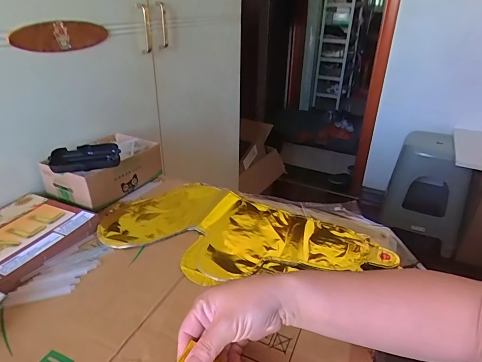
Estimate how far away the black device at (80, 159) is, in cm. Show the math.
Edges: (48, 160), (121, 151)
Actual size ≈ 12.5 cm
Apparent size = √((121 - 48)² + (160 - 151)²) = 74 px
Focal length ≈ 340 px
Distance = focal length × actual size / apparent size = 340 × 12.5 / 74 = 57.4 cm
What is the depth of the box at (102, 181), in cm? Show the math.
Edges: (46, 192), (160, 148)
Actual size ≈ 23.4 cm
Apparent size = √((160 - 46)² + (192 - 148)²) = 122 px
Distance = focal length × actual size / apparent size = 340 × 23.4 / 122 = 65.2 cm
